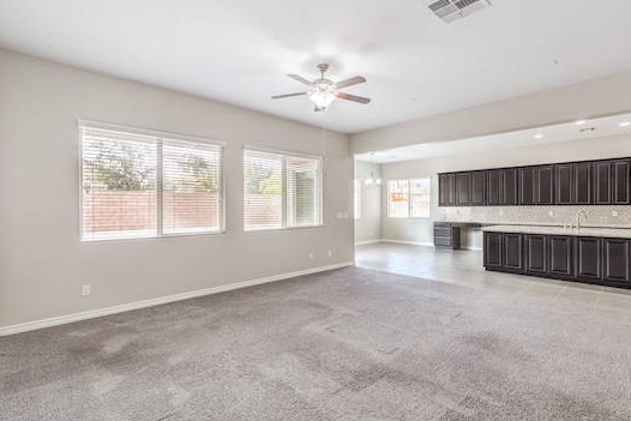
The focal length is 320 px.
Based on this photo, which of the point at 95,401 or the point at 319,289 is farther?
the point at 319,289

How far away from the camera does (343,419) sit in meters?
2.01

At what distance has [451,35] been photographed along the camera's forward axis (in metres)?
3.12

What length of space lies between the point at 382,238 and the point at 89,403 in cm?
1074

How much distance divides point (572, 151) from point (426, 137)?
4.69m

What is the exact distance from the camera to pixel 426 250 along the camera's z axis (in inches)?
383

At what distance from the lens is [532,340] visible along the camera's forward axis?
3.08 meters

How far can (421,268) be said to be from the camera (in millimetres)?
6916

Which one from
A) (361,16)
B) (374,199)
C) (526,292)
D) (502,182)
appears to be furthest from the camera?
(374,199)

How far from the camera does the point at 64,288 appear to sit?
13.0 feet

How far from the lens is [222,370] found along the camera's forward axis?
8.89 ft

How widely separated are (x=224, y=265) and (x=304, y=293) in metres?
1.37

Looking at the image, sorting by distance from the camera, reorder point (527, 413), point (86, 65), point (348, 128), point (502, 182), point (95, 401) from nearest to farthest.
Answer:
point (527, 413), point (95, 401), point (86, 65), point (348, 128), point (502, 182)

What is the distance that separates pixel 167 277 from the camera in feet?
15.5

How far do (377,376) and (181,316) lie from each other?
2.66m

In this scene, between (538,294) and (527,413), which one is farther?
(538,294)

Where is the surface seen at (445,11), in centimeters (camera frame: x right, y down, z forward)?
(113, -172, 273)

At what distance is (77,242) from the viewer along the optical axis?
13.3ft

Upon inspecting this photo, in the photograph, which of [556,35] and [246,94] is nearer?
[556,35]

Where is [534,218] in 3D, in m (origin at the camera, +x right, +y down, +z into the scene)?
(5.95, 0.23, 8.33)

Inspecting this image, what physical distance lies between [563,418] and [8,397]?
147 inches

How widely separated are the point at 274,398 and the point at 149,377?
3.54 ft

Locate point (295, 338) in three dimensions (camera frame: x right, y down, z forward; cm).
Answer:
(-19, 131, 331)
